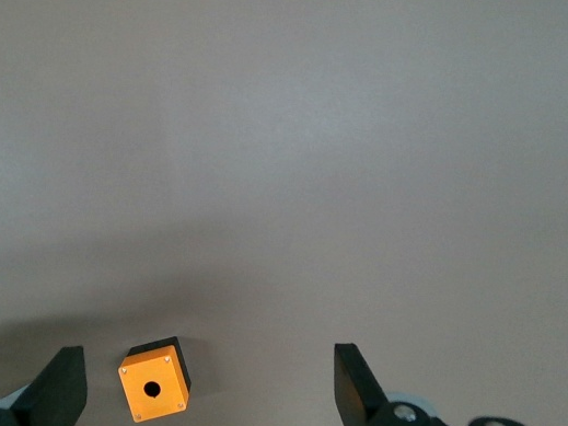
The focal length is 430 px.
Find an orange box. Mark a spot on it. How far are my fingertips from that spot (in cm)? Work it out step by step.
Where the fingertips would meet: at (209, 351), depth: about 16.4 cm
Orange box: at (155, 381), depth: about 55.1 cm
Ahead = object depth - fingertip depth = 55.1 - 16.4 = 38.7 cm
Right of the fingertips: about -9.6 cm
Down from the fingertips: about 18.2 cm
Straight-line distance = sqrt(ahead^2 + right^2 + down^2) = sqrt(38.7^2 + (-9.6)^2 + 18.2^2) = 43.8 cm
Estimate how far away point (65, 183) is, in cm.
59.1
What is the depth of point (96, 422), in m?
0.622
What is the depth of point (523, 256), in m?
0.594
